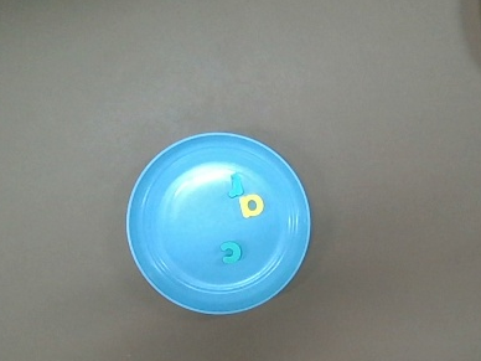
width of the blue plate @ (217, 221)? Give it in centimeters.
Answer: 20.0 cm
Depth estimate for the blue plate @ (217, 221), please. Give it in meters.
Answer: 0.538 m
